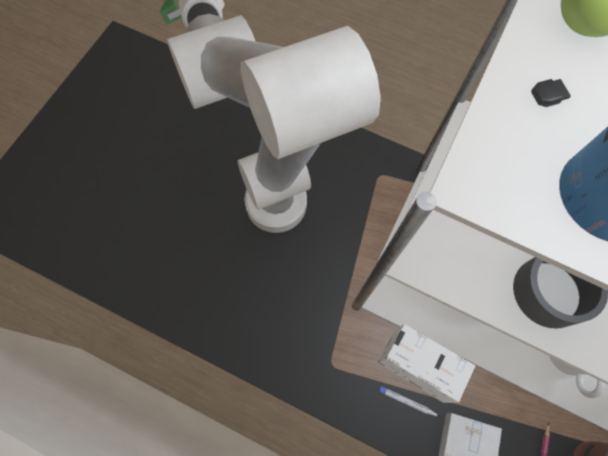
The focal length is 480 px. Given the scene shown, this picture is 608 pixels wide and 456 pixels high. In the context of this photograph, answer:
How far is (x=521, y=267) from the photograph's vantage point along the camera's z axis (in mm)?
608

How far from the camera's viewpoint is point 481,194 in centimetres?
40.5

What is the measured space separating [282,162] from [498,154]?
23.0 centimetres

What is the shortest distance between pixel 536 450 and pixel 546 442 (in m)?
0.020

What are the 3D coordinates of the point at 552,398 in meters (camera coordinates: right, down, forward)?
(0.404, 0.277, 0.776)

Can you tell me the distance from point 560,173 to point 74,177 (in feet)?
2.676

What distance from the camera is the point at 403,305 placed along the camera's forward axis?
0.823 m

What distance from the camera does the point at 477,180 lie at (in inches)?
16.10

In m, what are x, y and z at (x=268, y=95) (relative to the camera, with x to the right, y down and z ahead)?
(-0.027, -0.101, 0.365)

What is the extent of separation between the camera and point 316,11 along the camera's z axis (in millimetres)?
2106

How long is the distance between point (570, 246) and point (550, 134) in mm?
105

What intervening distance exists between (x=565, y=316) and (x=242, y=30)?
0.498 m

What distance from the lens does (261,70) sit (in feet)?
1.212

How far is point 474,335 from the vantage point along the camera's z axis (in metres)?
0.808

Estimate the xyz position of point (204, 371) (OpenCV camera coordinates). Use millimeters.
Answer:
(-328, 470, 1573)

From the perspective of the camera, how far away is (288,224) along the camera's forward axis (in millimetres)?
846

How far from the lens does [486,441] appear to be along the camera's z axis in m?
0.735
